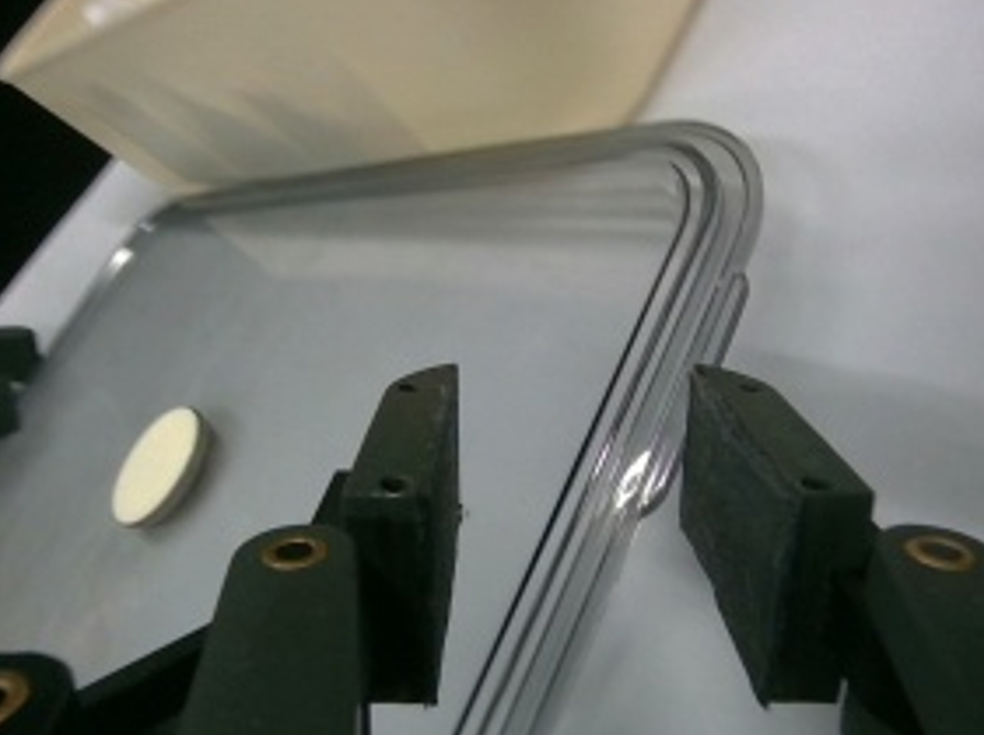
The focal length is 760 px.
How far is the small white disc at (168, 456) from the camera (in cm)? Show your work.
True span ≈ 3.5 cm
Endpoints: (119, 522), (199, 416)
Span in the image = sqrt((199 - 119)^2 + (522 - 416)^2) = 133 px
Distance = focal length * true span / span in the image = 760 * 3.5 / 133 = 20.0 cm
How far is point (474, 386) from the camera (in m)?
0.164
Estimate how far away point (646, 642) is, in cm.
11.4
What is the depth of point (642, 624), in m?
0.115
